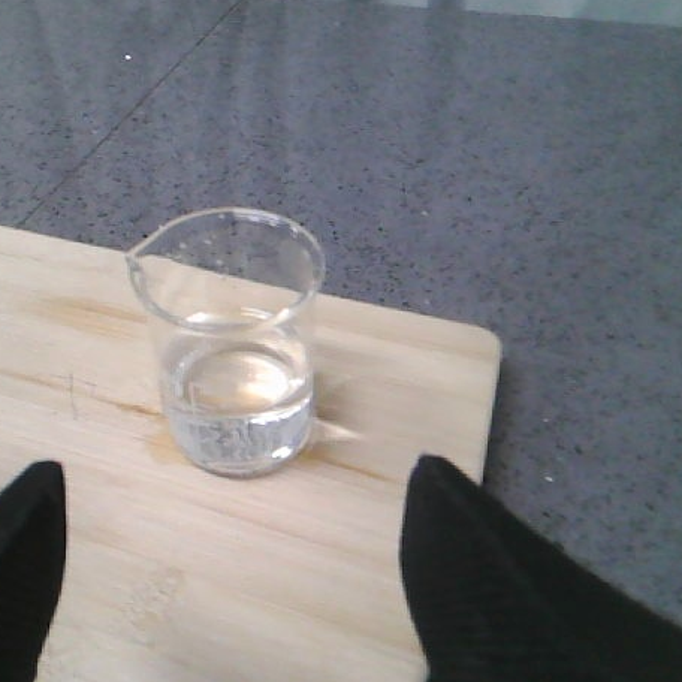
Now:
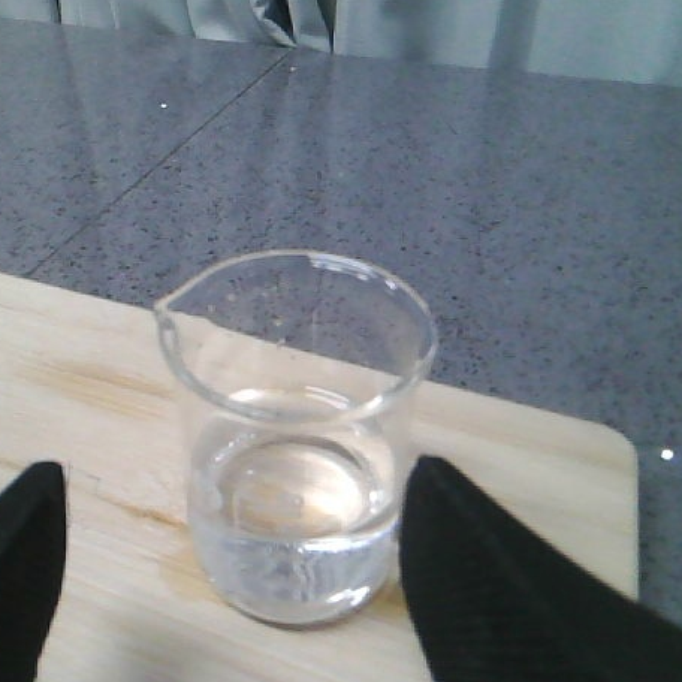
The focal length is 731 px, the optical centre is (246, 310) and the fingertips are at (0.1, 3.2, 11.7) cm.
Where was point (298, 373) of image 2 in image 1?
[235, 297]
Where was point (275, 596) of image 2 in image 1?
[227, 456]
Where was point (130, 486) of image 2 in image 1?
[119, 389]
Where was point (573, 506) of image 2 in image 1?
[448, 386]
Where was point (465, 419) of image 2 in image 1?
[374, 327]
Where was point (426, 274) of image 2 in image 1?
[358, 209]
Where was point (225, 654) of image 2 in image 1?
[193, 497]
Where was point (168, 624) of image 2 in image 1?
[151, 480]
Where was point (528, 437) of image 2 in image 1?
[421, 339]
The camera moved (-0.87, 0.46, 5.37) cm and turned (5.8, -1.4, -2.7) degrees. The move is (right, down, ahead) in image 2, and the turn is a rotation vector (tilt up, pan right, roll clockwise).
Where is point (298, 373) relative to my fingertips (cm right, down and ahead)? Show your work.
Match in image 1: (235, 297)
Lens distortion: small
Without the rotation = (235, 297) rotated by (-5.8, 1.4, 2.7) degrees = (252, 371)
Disparity in x = 252 - 298 = -46 px
Pixels from centre = 252 - 246 = 6 px
Depth = (focal length * move right - pixels from centre * move ahead) / disparity = (731 * (-0.87) - 6 * 5.37) / (-46) = (-635.97 - 32.22) / (-46) = -668.19 / (-46) = 14.5 cm
Right of the camera = (x - centre x) * depth / focal length = (298 - 246) * 14.5 / 731 = 1.0 cm
Down from the camera = (y - centre y) * depth / focal length = (373 - 310) * 14.5 / 731 = 1.2 cm
Offset = (right, down, depth) - fingertips = (1.0, 1.2, 14.5) - (0.1, 3.2, 11.7) = (0.9, -2.0, 2.8) cm
Between the fingers? no
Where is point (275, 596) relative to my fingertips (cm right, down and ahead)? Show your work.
Match in image 1: (227, 456)
Lens distortion: small
Without the rotation = (227, 456) rotated by (-5.8, 1.4, 2.7) degrees = (236, 534)
Disparity in y = 534 - 596 = -62 px
Pixels from centre = 534 - 310 = 224 px
Depth = (focal length * move down - pixels from centre * move ahead) / disparity = (731 * 0.46 - 224 * 5.37) / (-62) = (336.26 - 1202.88) / (-62) = -866.62 / (-62) = 14.0 cm
Right of the camera = (x - centre x) * depth / focal length = (275 - 246) * 14.0 / 731 = 0.6 cm
Down from the camera = (y - centre y) * depth / focal length = (596 - 310) * 14.0 / 731 = 5.5 cm
Offset = (right, down, depth) - fingertips = (0.6, 5.5, 14.0) - (0.1, 3.2, 11.7) = (0.5, 2.3, 2.3) cm
Between the fingers? no
